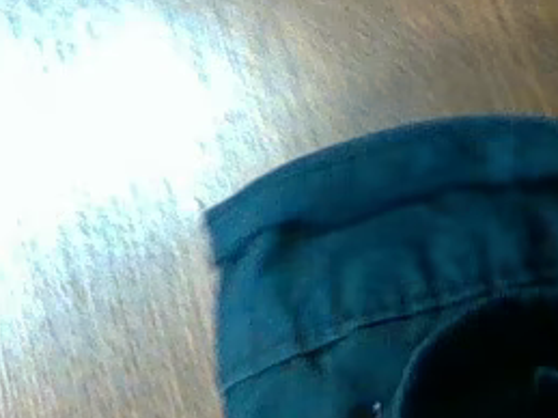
Find the distance between the spot at [98, 136] and the camera. Answer in mm. A rough figure will do. Number only.
Answer:
200
By how much does the camera's distance to the spot at [136, 261] exceed its distance to the spot at [416, 296]? Answer in mm. A rough figure will do. Number only.
Answer:
44
How far are the spot at [98, 136] and the spot at [416, 296] from each other? Answer in mm. A rough figure will do. Number only.
Answer:
103
Along the viewing direction, how far away is the spot at [384, 326]? Answer in mm. A rough figure will do. Number only.
Answer:
145
Checking: how far is the spot at [431, 91] from my camera right now? Answer in mm. A rough figure will do. Number only.
Answer:
153
The spot at [246, 283] is how far from the spot at [363, 14]? Answer in mm. A rough figure will do. Number only.
Answer:
69
Tell me how far into the scene the spot at [363, 14] sits, measured from the camera. Answer in mm. A rough figure will do. Number only.
Answer:
165
